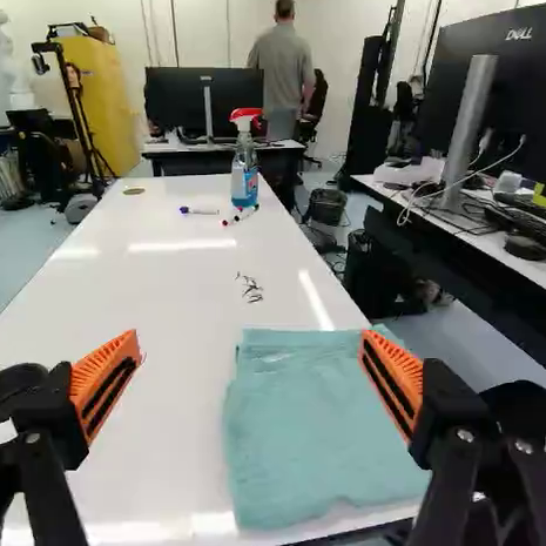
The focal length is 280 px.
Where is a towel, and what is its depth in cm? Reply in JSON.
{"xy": [314, 440], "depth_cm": 27.5}
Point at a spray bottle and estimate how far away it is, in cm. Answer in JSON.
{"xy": [247, 167], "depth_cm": 83.0}
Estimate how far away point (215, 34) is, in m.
4.485
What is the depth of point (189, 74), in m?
1.765
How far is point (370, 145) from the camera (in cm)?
315.7
